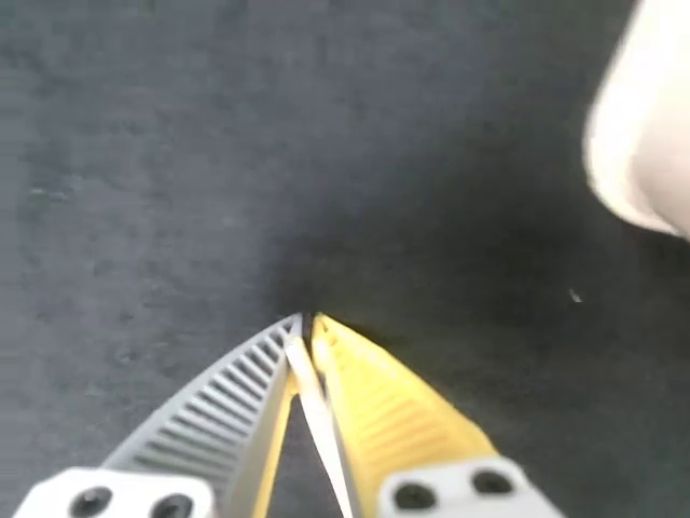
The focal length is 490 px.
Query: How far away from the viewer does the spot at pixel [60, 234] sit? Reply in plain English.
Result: 10.9 cm, roughly.
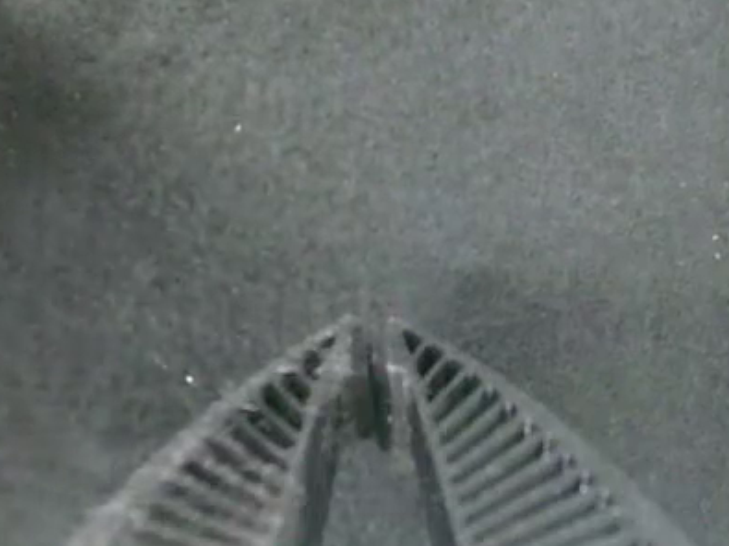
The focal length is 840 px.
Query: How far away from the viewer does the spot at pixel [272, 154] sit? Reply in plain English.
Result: 14.8 cm, roughly.
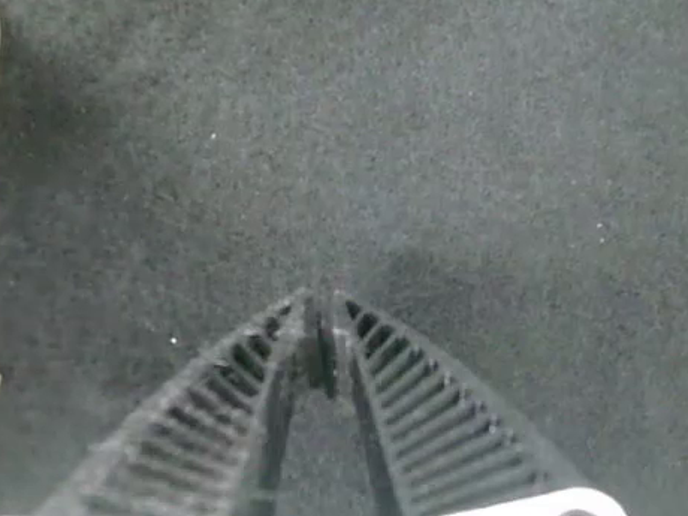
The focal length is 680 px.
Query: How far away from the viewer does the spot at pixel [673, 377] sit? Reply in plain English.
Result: 14.3 cm, roughly.
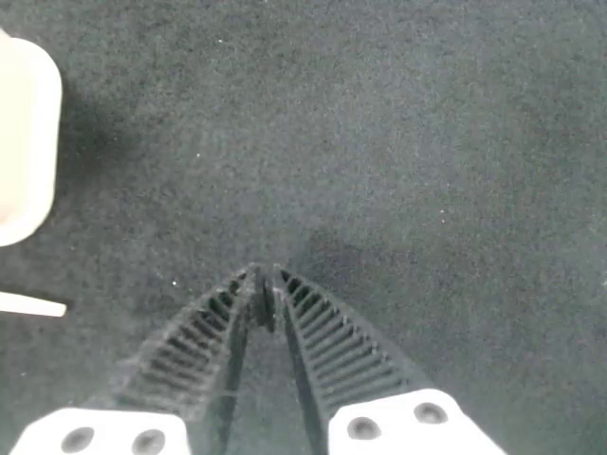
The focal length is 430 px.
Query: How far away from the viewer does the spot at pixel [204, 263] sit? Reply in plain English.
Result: 14.4 cm, roughly.
